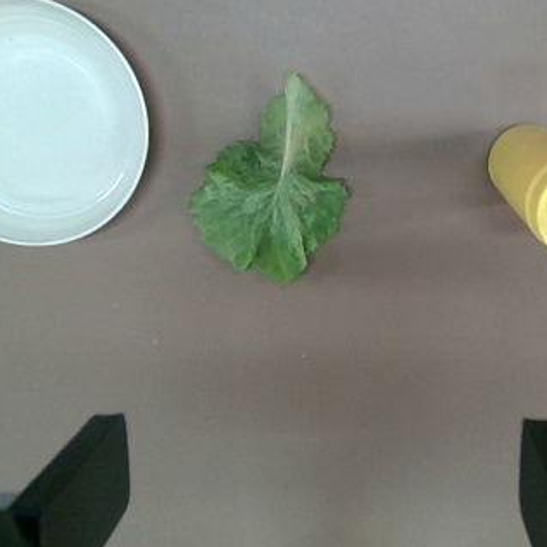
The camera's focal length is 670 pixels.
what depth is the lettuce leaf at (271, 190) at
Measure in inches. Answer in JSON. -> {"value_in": 21}
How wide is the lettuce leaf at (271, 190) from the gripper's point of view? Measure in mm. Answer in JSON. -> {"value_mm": 143}
